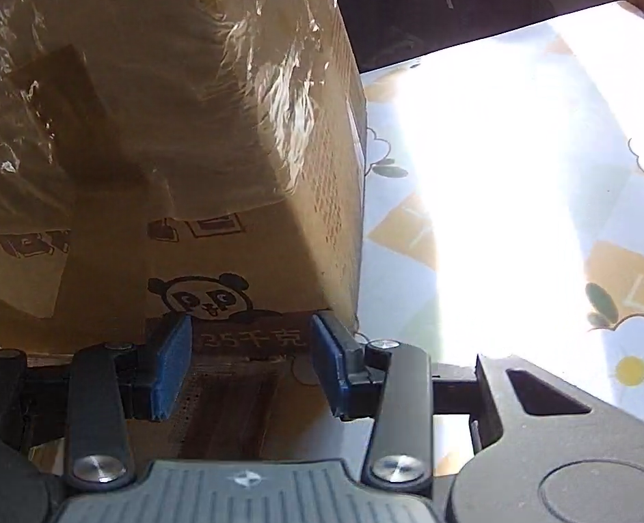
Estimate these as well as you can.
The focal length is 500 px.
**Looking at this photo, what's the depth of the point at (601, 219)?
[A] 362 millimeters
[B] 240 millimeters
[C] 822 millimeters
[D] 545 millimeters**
B

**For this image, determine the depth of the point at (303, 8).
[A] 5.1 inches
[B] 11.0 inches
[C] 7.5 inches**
C

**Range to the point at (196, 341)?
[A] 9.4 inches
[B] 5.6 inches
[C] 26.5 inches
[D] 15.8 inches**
A

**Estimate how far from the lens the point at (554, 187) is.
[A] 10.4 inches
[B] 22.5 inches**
A

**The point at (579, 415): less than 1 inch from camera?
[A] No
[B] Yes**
A

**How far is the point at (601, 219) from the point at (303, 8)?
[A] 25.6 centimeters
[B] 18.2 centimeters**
B

